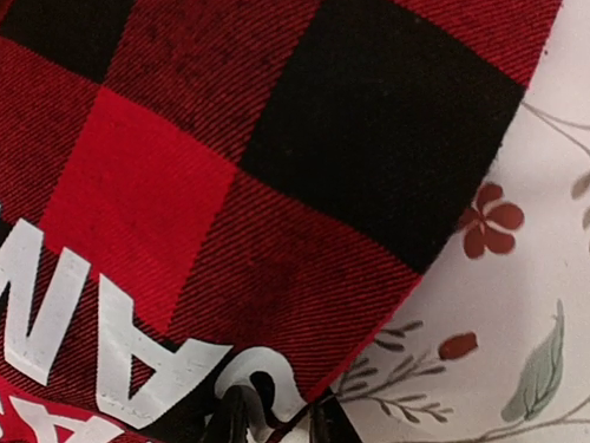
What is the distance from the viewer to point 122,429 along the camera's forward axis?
0.09 m

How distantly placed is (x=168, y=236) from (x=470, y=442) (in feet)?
0.29

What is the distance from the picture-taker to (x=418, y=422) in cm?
9.0

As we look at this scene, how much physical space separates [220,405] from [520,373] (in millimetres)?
69

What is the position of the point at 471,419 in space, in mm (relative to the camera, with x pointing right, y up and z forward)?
(44, -50, 86)

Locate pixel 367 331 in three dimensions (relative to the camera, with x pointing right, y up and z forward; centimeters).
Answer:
(1.4, -2.1, 7.5)

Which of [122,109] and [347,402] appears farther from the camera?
[347,402]

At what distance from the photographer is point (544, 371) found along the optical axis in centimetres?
8.0

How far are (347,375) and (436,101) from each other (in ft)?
0.22

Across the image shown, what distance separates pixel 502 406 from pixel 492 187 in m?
0.05

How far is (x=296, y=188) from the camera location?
2.76 inches

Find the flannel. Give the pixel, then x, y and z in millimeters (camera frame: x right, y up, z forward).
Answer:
[189,128], at (-19, 17, 71)

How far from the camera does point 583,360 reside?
0.08 meters

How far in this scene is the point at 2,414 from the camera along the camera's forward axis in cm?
8.8

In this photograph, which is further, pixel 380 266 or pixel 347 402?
pixel 347 402

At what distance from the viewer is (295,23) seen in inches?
2.58

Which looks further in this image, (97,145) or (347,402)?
(347,402)

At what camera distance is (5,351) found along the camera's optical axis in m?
0.08
